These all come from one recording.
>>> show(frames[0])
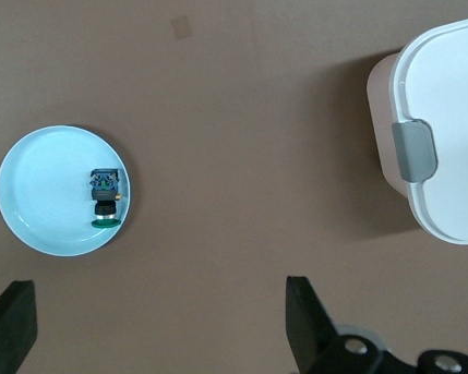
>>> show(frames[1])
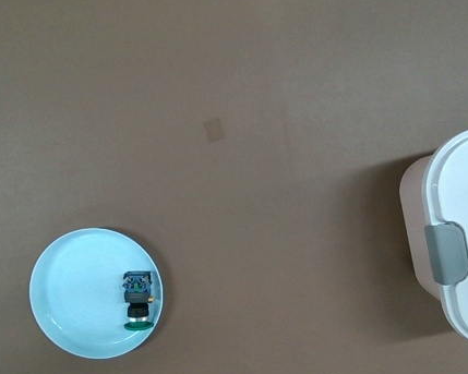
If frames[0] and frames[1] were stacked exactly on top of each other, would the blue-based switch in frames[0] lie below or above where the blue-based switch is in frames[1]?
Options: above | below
above
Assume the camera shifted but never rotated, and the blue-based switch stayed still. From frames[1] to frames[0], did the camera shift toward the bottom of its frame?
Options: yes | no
yes
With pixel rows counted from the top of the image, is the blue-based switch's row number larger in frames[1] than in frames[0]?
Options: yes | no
yes
